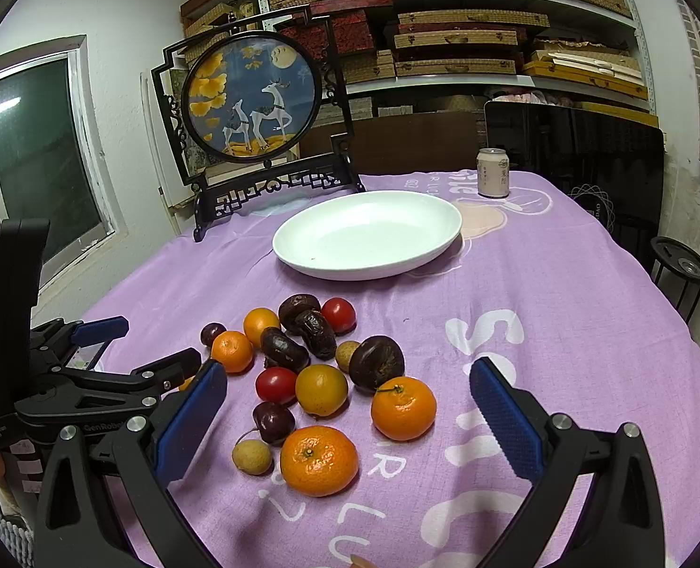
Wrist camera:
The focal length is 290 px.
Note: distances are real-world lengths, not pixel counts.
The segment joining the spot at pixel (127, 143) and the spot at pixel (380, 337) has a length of 1557 mm.
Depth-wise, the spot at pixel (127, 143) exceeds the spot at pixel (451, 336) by 762 mm.
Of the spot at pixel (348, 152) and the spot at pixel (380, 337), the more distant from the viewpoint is the spot at pixel (348, 152).
